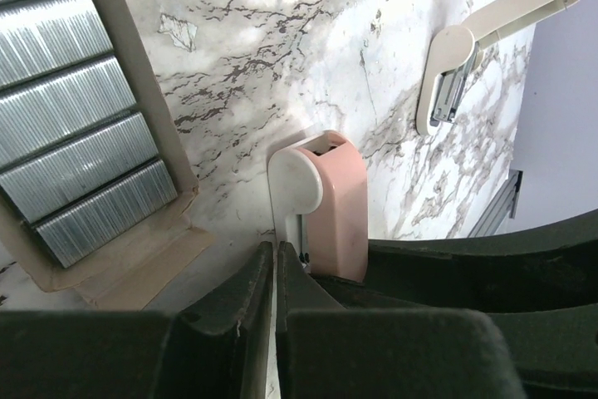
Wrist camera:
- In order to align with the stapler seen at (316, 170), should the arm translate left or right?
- Right.
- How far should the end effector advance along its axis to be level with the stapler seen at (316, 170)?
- 0.7 cm.
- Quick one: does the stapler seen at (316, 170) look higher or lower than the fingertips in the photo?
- Higher.
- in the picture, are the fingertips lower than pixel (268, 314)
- No.
